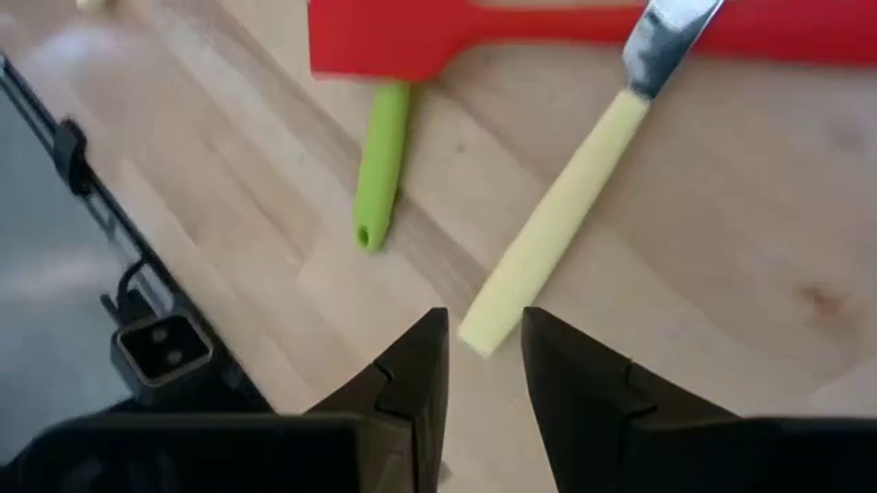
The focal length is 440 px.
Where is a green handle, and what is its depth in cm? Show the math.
Position in the image: (381, 163)
Edge pixels: (365, 249), (396, 82)
Size in pixels = sqrt((396 - 365)**2 + (249 - 82)**2) = 170 px
Actual size ~ 7.7 cm
Depth = focal length * actual size / size in pixels = 440 * 7.7 / 170 = 19.9 cm
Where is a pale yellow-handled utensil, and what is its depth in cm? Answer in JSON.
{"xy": [550, 225], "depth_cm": 15.7}
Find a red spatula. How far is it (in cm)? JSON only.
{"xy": [452, 40], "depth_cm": 15.3}
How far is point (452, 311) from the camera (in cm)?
20.1
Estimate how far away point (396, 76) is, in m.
0.168
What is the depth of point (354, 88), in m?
0.200
